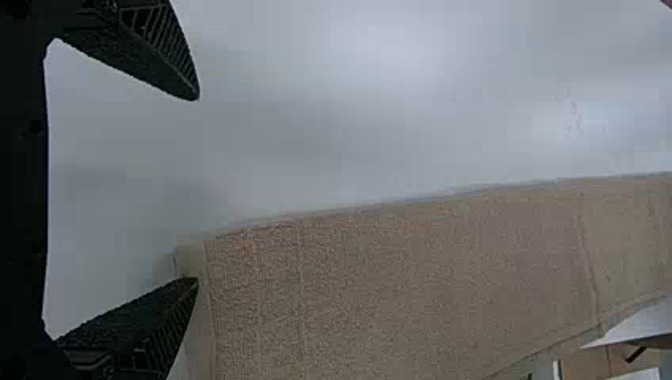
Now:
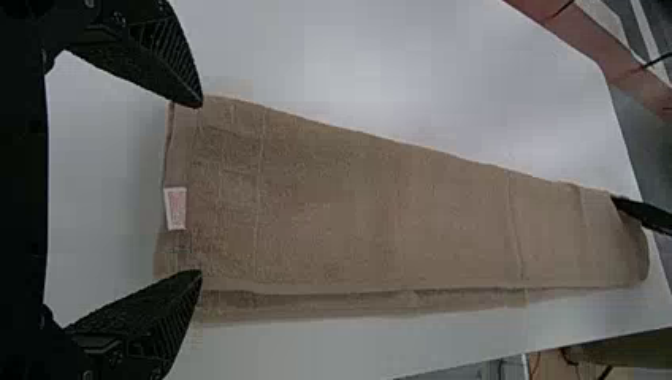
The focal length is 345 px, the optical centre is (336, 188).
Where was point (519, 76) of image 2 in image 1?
[589, 33]
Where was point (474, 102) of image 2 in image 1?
[539, 63]
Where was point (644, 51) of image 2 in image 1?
out of view
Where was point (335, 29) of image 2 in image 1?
out of view
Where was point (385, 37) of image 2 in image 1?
out of view
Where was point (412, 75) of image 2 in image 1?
[471, 30]
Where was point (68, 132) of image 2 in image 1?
[84, 95]
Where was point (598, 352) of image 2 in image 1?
hidden
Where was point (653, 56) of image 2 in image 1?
out of view
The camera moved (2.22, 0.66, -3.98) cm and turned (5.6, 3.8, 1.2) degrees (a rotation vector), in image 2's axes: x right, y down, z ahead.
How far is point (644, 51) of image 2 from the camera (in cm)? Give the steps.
Same point in image 1: out of view, so can't triangulate
Depth by eye ≈ 463.0 cm
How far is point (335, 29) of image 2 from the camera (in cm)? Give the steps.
Same point in image 1: out of view, so can't triangulate
Depth by eye ≈ 38.5 cm
